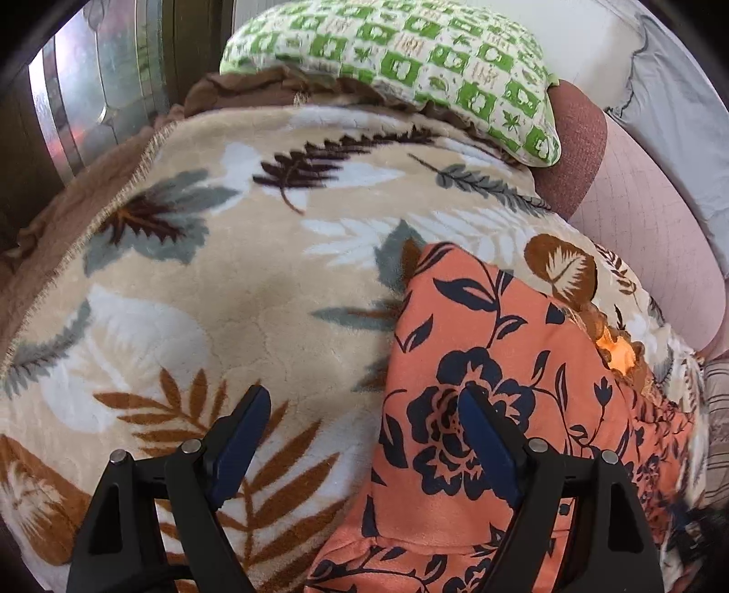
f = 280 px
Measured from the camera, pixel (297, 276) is 17.6 cm away.
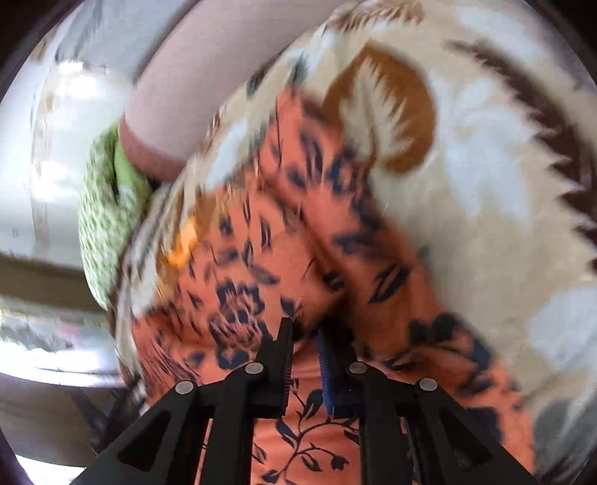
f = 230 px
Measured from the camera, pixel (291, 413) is 12.2 cm away.
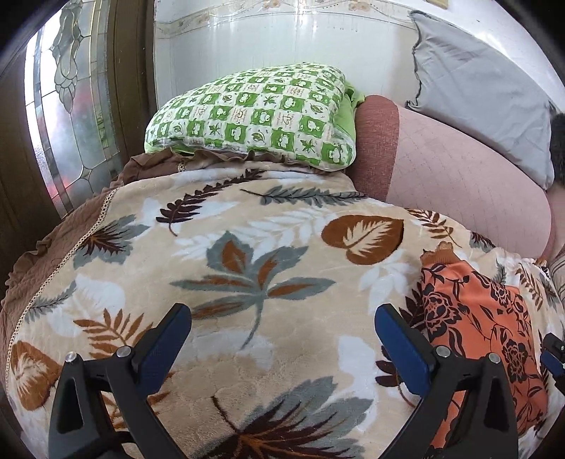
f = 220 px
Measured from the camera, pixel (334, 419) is 14.1 cm away.
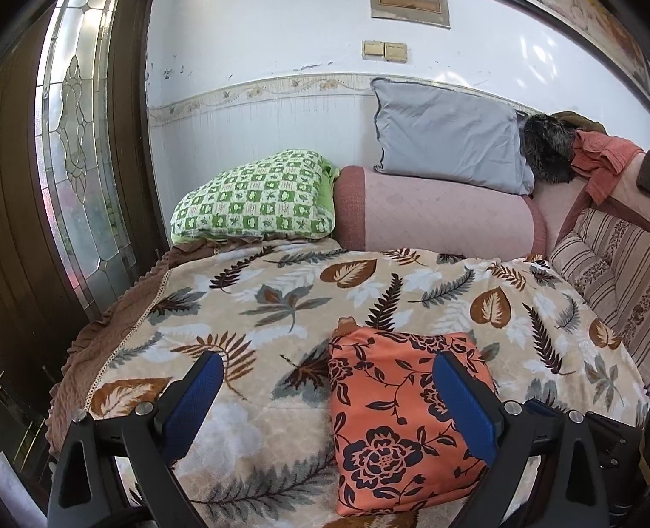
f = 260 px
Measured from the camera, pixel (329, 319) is 49.2 cm away.
